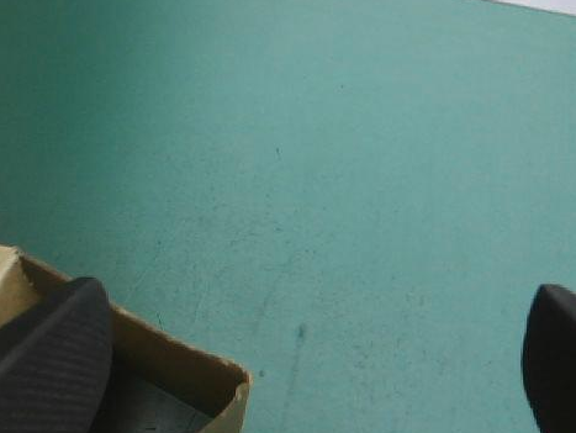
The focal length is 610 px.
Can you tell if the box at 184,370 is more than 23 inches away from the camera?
Nope.

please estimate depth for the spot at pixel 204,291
About 17 inches.

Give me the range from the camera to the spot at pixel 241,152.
About 19 inches.

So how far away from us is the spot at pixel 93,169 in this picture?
About 18 inches.

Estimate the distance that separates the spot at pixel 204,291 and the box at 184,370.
About 4 inches.

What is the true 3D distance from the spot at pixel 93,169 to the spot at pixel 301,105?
About 7 inches.

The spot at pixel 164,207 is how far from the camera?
About 18 inches.

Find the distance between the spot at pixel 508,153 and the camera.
About 20 inches.

